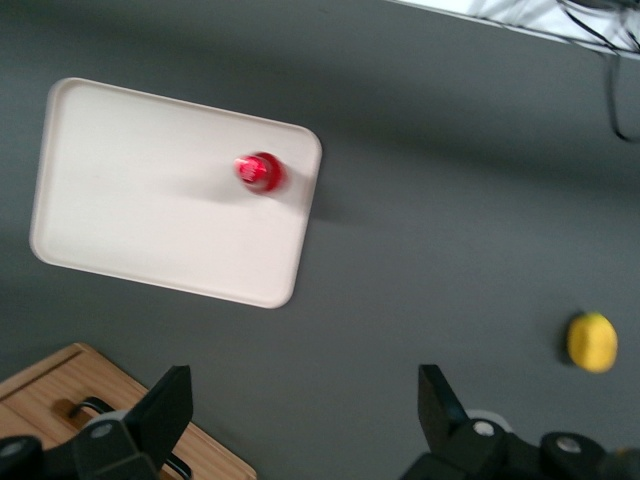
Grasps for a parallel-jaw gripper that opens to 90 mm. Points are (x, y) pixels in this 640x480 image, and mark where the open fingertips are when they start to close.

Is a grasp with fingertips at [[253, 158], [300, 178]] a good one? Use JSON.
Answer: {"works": false, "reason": "finger_hits_object"}

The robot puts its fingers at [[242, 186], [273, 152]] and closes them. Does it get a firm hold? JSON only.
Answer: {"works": true}

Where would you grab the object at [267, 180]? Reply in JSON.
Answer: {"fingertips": [[245, 193], [275, 148]]}

